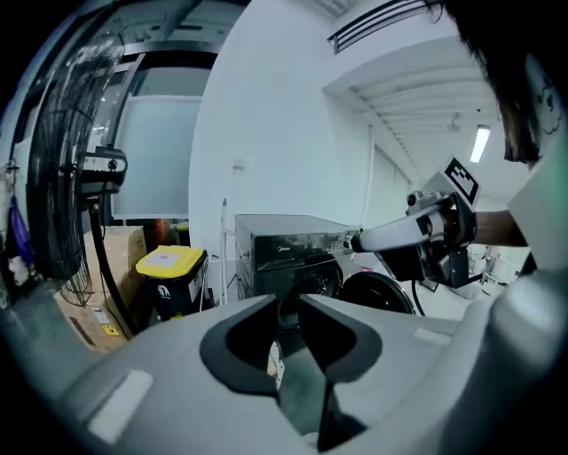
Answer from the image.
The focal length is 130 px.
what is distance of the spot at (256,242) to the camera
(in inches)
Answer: Roughly 16.8 inches.
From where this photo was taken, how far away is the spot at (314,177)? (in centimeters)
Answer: Roughly 139.4 centimeters.
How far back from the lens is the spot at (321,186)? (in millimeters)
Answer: Roughly 1476 millimeters.
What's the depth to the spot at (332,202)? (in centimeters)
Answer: Roughly 162.4 centimeters.
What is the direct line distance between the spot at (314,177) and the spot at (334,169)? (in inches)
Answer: Roughly 13.7 inches.
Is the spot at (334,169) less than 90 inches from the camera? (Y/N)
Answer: Y.
